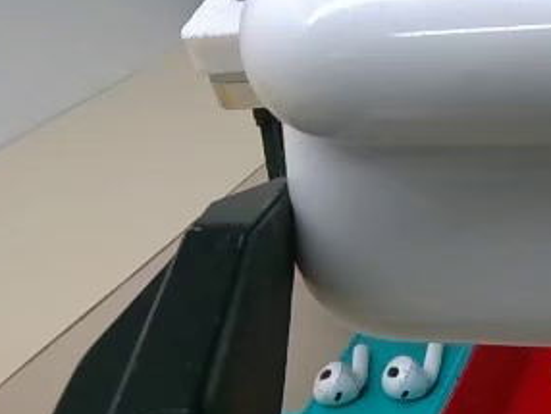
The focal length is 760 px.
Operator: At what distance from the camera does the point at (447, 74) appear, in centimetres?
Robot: 7.1
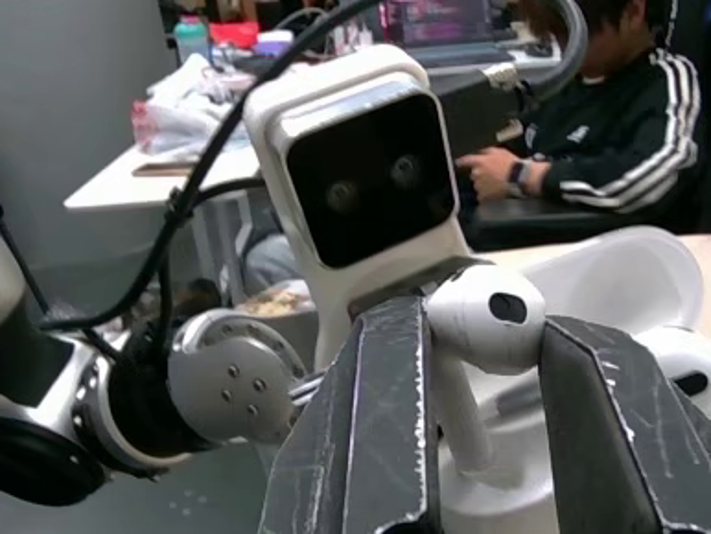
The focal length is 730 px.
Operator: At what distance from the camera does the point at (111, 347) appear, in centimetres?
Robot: 33.3
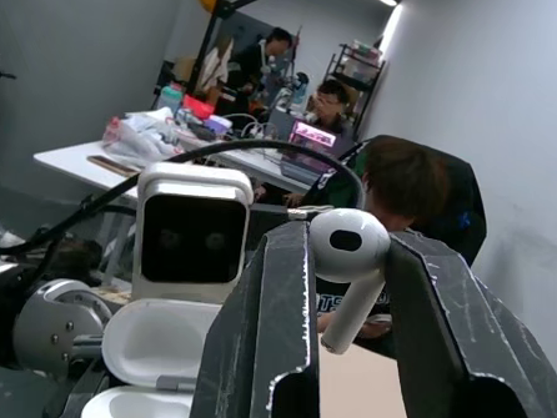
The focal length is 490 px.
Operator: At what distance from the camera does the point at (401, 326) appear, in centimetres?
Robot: 8.3
